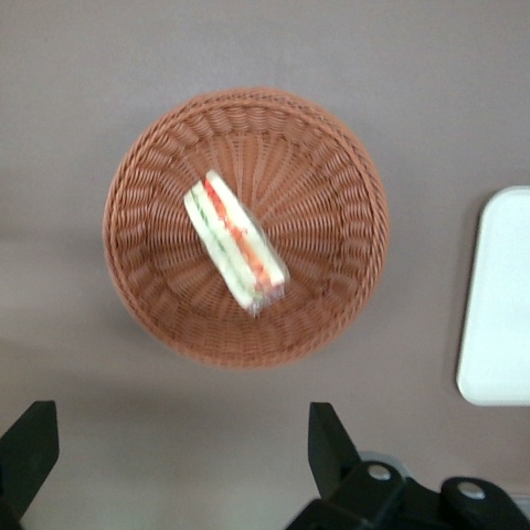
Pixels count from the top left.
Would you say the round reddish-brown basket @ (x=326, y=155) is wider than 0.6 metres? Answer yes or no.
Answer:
No
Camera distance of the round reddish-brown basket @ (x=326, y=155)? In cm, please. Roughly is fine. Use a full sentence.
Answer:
The round reddish-brown basket @ (x=326, y=155) appears at a camera distance of 44 centimetres.
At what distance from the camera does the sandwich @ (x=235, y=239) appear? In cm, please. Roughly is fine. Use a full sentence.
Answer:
The sandwich @ (x=235, y=239) is at a depth of 40 centimetres.
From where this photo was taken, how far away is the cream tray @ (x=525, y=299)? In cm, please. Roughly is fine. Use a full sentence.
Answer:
The distance between the lens and the cream tray @ (x=525, y=299) is 50 centimetres.
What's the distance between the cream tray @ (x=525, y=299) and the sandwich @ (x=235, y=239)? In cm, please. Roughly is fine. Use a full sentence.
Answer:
As the crow flies, the cream tray @ (x=525, y=299) to the sandwich @ (x=235, y=239) is 37 centimetres.
